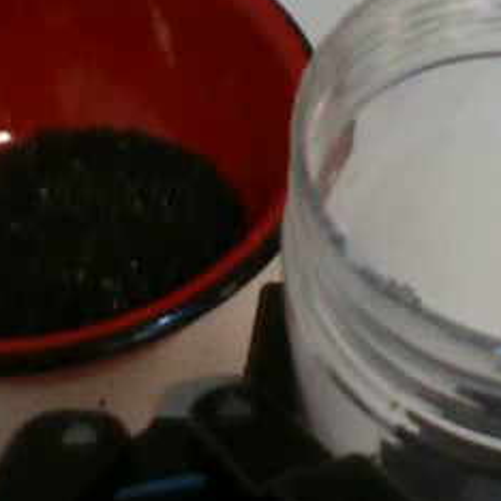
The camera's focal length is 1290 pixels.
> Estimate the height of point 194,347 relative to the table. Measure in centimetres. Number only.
0.0
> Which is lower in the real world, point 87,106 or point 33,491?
point 87,106
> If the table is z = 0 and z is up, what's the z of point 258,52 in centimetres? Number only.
5.3
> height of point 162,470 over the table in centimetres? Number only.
17.1
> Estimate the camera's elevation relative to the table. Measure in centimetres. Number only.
29.7
